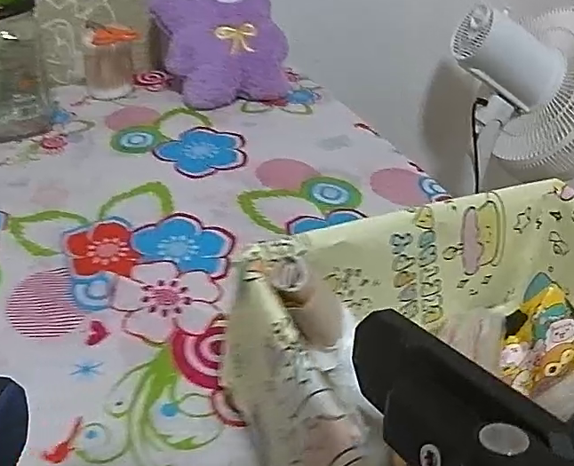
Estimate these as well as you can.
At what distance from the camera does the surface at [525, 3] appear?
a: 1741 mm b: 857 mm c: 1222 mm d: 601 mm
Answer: b
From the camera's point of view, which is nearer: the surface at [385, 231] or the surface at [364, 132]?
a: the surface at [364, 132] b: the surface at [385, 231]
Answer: b
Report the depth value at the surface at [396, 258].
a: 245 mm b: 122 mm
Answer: a
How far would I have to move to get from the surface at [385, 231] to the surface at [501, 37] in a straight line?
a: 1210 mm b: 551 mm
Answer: b
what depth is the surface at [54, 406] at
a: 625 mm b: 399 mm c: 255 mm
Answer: c
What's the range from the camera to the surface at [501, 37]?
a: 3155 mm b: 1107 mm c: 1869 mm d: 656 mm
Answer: d
